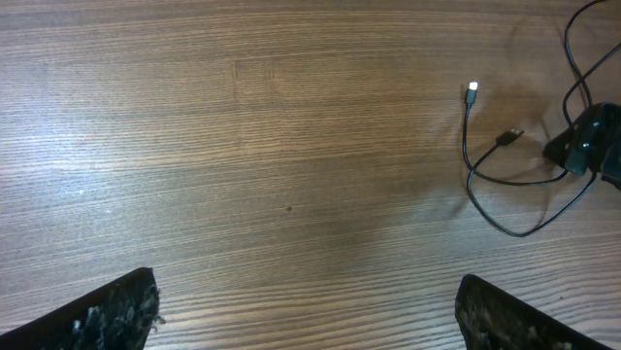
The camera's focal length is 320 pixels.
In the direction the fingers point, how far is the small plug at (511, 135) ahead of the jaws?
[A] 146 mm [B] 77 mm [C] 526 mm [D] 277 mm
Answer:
[D]
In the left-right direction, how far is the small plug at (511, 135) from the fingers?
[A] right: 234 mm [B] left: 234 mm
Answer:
[A]
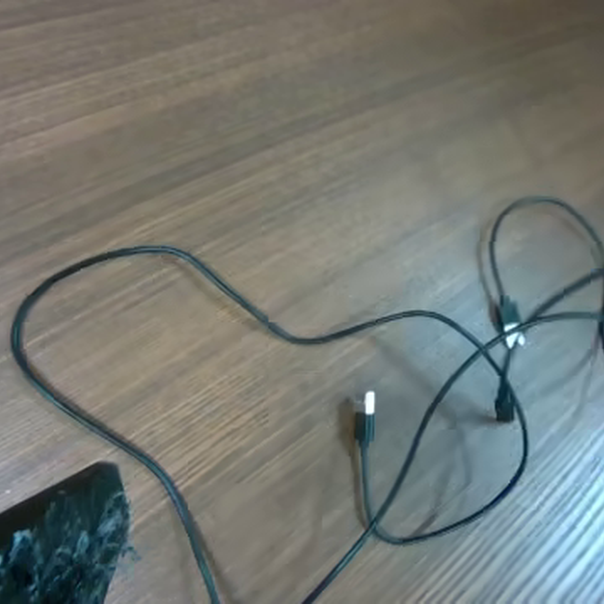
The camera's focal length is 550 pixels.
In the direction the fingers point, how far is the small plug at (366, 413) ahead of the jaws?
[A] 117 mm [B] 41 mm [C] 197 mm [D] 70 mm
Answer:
[C]
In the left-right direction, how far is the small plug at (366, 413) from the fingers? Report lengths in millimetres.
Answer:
Left: 6 mm.
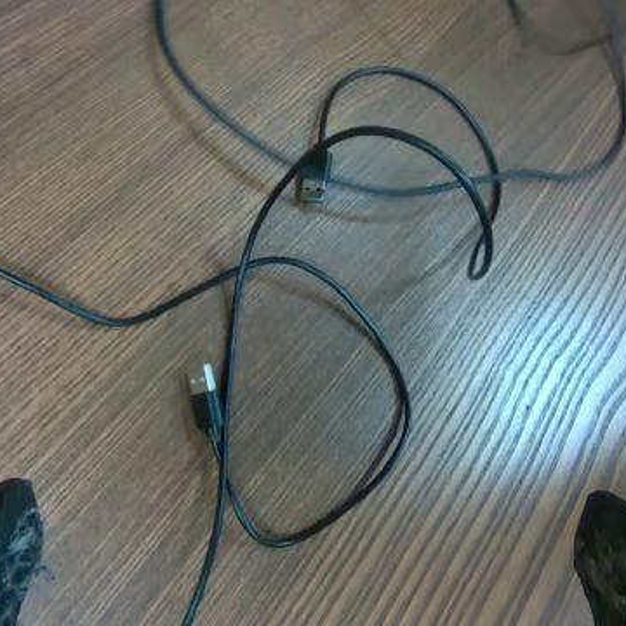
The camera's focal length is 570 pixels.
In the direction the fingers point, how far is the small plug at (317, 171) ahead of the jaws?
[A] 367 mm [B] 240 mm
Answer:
[B]
